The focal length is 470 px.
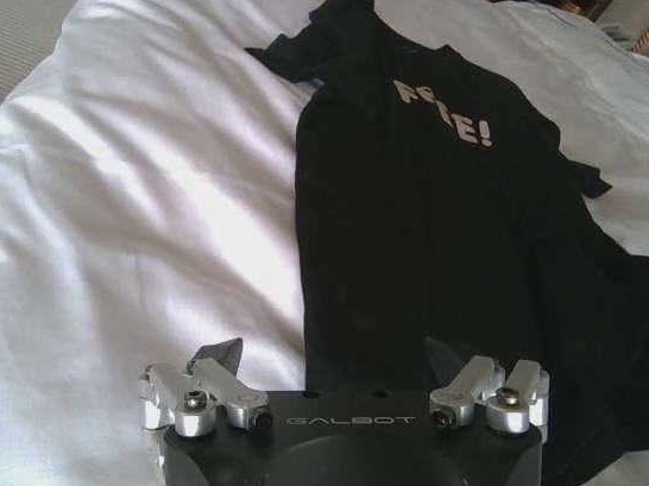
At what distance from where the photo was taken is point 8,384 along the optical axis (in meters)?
0.191

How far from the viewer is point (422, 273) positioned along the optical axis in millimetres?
358

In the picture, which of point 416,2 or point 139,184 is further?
point 416,2

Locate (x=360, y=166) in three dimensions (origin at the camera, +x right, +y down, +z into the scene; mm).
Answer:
(32, -66, 410)

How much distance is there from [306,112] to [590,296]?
284mm

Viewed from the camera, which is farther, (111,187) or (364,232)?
(364,232)

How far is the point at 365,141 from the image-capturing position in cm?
44.2

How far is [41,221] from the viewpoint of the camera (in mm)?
255

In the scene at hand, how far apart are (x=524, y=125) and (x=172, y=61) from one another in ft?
1.704

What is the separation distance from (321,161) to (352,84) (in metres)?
0.142

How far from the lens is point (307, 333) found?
0.273 meters

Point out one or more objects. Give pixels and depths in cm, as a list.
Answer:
- shirt [440, 225]: 41.6 cm

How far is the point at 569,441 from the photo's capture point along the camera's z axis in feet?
0.911

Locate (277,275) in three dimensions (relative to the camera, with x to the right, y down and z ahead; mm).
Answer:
(-30, 20, 295)

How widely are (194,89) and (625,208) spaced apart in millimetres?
649

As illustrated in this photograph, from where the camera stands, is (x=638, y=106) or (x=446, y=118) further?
(x=638, y=106)

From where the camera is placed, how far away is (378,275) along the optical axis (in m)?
0.332

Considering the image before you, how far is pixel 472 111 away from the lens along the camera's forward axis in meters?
0.683
